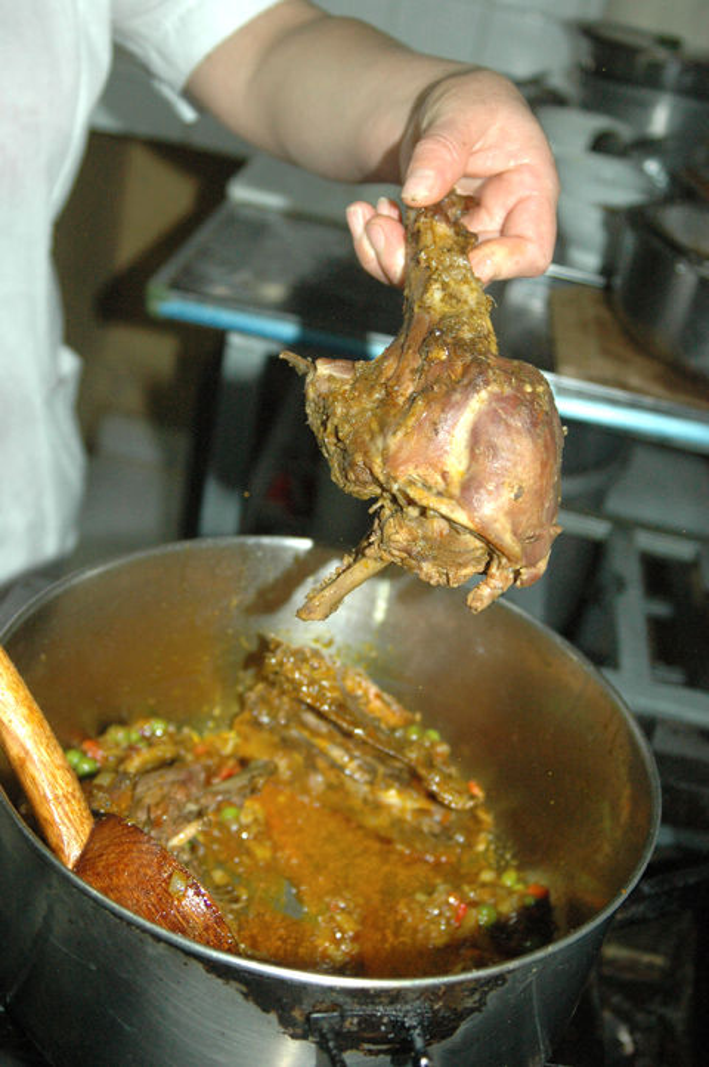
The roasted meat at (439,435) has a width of 0.139 metres.
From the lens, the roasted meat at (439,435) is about 0.790 metres away.
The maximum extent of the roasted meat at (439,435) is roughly 0.230 metres.
